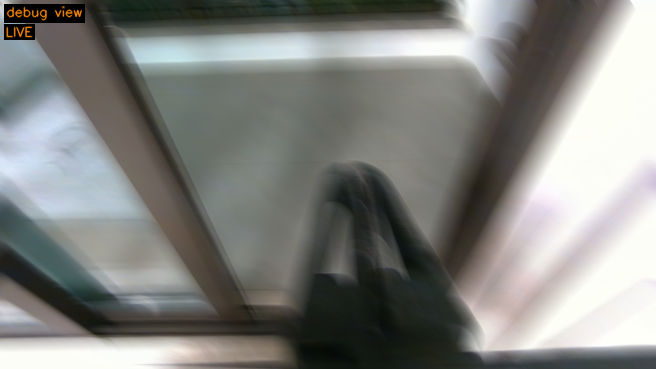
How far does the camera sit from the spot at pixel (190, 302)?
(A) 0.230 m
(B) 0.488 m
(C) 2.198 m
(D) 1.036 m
D

